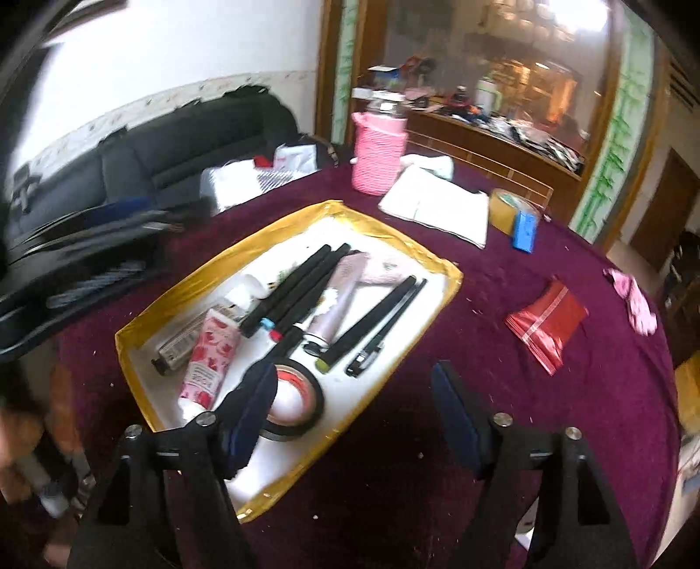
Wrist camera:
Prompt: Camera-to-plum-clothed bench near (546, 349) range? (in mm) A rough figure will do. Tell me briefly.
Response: Depth: 237 mm.

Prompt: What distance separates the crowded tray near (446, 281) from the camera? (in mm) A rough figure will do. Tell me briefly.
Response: Maybe 272 mm.

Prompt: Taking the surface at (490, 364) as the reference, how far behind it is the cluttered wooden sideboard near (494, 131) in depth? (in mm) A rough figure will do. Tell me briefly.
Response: About 644 mm.

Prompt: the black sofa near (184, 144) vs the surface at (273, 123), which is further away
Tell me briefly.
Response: The surface at (273, 123), I'd say.

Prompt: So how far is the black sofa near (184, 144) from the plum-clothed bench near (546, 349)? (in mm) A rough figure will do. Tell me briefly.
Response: Close to 1301 mm.

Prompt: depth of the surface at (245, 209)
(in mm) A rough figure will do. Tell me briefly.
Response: Depth: 383 mm.

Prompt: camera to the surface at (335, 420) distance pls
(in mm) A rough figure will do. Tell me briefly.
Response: About 189 mm from the camera.

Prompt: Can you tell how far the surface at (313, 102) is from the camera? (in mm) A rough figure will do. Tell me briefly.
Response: Roughly 1489 mm from the viewpoint.

